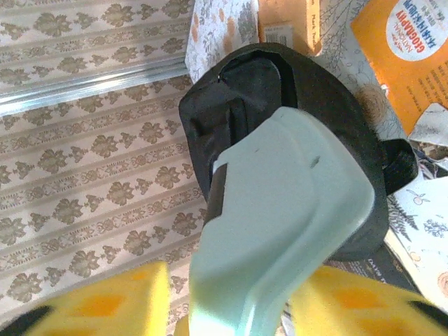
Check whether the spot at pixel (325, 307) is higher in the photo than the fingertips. No
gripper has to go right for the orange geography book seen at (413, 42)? Yes
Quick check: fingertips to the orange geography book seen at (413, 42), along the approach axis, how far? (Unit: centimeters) 16.0 cm
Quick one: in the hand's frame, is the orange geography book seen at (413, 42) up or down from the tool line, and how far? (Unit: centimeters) Up 7.1 cm
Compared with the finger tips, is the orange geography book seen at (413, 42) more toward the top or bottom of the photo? Top
